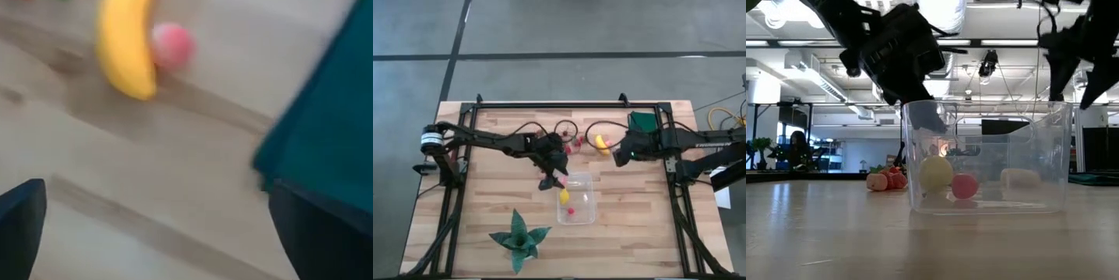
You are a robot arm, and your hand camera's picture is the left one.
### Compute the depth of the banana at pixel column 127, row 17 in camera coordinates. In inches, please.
9.1 in

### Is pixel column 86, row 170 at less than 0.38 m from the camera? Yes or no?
Yes

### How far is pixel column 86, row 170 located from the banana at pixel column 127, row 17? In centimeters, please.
11.2 cm

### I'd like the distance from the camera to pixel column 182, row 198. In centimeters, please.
25.1 cm

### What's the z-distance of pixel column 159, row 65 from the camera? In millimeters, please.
244 mm

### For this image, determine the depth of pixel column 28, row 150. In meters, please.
0.249 m

